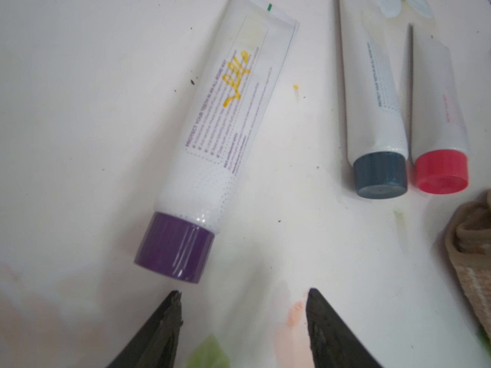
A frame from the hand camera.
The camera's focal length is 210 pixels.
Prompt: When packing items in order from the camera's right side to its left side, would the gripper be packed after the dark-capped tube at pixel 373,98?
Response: yes

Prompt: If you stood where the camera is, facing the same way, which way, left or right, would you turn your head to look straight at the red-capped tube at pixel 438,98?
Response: right

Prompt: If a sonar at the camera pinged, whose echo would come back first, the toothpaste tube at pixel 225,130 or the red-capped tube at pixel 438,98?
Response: the toothpaste tube

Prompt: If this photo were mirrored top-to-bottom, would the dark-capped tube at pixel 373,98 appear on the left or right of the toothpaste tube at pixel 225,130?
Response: right

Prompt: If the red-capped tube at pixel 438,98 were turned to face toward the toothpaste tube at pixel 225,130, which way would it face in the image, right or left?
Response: left

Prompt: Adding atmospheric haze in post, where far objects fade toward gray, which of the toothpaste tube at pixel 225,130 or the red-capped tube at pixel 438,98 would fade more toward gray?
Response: the red-capped tube

